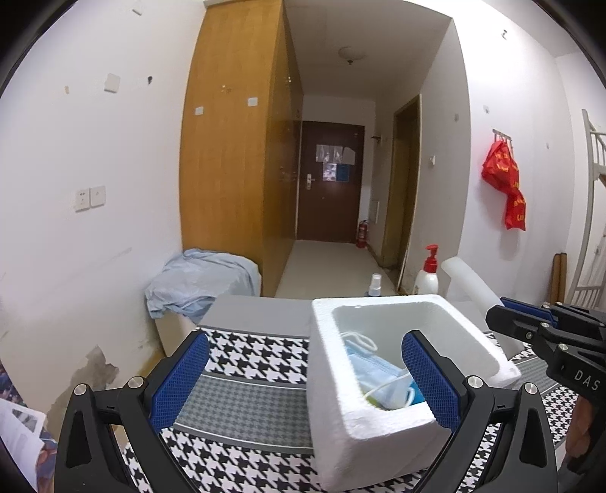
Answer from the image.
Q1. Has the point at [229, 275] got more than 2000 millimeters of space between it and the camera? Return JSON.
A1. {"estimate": false}

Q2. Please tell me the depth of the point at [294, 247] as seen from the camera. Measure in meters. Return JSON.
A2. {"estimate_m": 3.588}

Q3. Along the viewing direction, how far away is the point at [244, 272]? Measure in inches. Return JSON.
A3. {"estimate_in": 52.3}

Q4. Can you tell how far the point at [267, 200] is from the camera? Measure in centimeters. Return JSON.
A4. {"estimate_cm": 150.0}

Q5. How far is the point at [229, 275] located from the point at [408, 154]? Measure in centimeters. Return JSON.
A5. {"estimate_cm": 242.5}

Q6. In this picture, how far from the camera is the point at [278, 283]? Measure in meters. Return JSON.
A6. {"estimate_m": 2.337}

